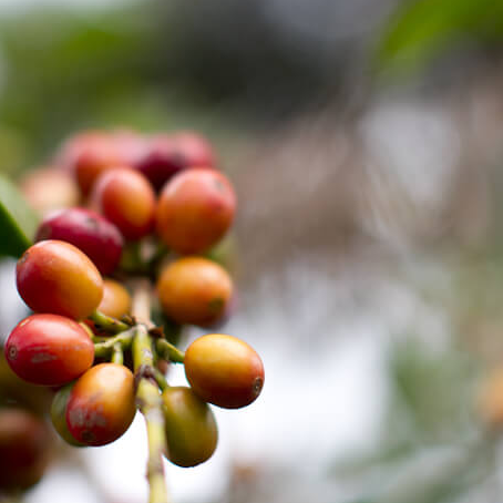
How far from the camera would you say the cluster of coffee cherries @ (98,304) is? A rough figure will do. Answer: Looks like 8 inches.
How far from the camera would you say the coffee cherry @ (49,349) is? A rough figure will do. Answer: Looks like 7 inches.
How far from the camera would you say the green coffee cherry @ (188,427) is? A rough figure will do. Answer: Looks like 7 inches.
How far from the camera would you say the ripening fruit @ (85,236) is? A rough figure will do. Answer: Looks like 8 inches.
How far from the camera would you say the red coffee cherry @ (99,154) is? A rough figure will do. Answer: Looks like 10 inches.
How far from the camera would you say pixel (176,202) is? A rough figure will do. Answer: Looks like 9 inches.
